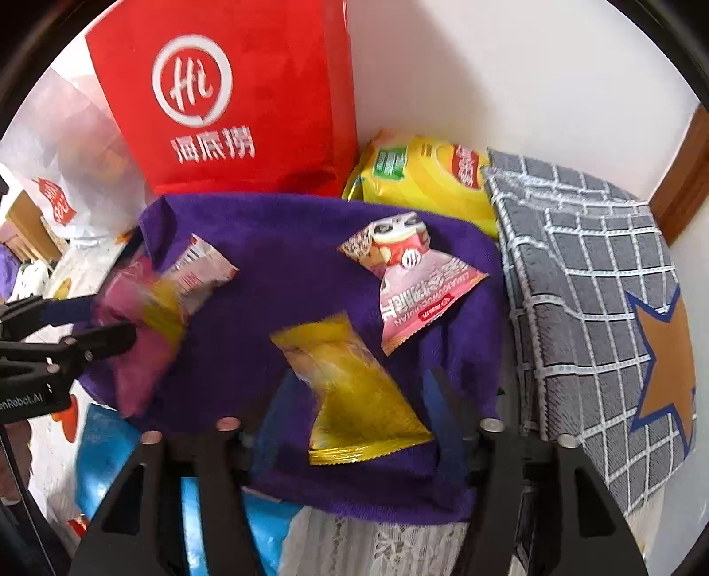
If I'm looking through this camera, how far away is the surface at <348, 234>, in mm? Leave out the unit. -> 218
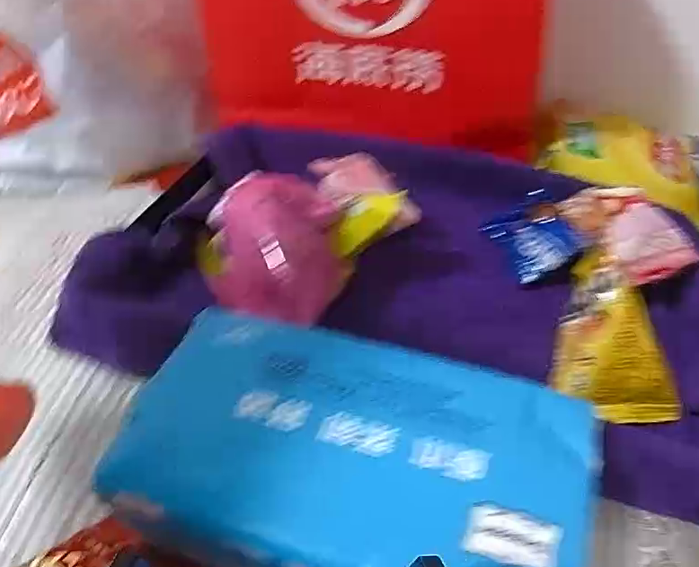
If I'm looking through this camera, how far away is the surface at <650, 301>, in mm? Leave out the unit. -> 293
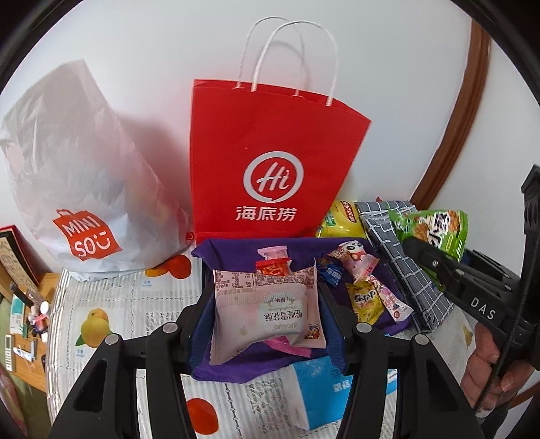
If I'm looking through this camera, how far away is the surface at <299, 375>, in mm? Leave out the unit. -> 188
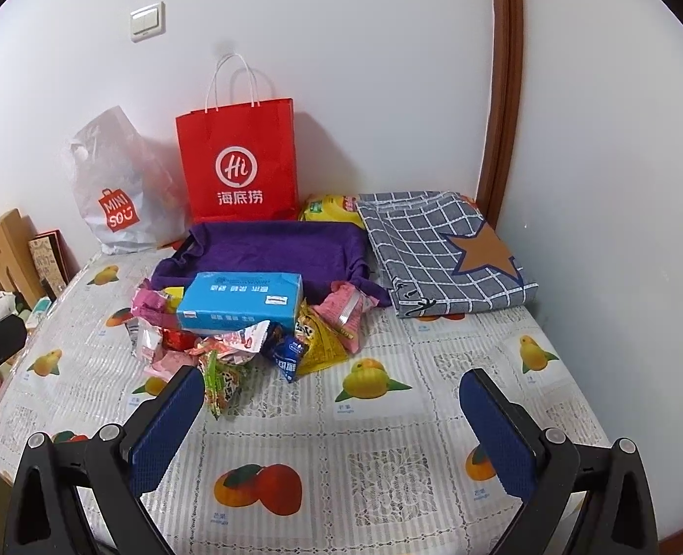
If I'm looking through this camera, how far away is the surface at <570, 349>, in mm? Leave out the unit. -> 434
